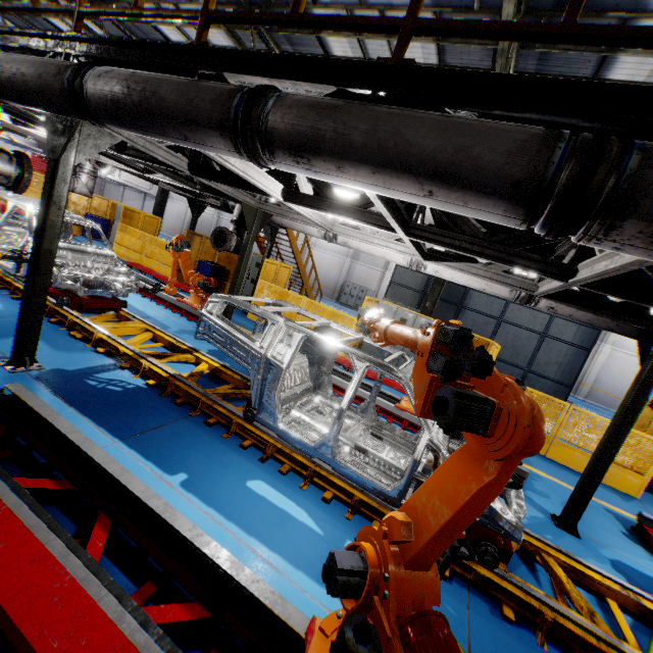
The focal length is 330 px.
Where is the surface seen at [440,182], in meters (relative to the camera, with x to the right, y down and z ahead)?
(0.63, -0.80, 1.80)

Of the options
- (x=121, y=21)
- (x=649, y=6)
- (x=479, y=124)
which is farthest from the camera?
(x=121, y=21)

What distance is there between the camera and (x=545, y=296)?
17.7 feet

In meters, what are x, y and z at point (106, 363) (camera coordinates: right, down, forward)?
(-3.62, 0.61, 5.38)

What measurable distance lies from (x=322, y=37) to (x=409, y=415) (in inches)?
446

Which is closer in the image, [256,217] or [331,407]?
[331,407]

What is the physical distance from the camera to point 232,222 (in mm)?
8102

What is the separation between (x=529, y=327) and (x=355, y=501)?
610 inches

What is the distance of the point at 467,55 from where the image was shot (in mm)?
8727

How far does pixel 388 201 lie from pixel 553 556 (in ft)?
15.9

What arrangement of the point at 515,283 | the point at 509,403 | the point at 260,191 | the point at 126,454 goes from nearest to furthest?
the point at 509,403 → the point at 126,454 → the point at 260,191 → the point at 515,283

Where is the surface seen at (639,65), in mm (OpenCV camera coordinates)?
(7008, -5842, 7316)

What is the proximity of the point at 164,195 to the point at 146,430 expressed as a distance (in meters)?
17.1

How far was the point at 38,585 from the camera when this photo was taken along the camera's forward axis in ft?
5.63

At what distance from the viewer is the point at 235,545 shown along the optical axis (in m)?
3.02

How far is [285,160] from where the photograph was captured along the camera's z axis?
7.41 feet

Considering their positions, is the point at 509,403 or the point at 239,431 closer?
the point at 509,403

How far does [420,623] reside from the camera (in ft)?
5.15

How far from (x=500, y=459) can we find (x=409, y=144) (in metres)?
1.68

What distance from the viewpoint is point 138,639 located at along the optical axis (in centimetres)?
183

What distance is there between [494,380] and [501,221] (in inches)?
35.3

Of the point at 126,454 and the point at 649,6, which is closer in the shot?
the point at 126,454

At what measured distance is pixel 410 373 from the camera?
4.11 meters
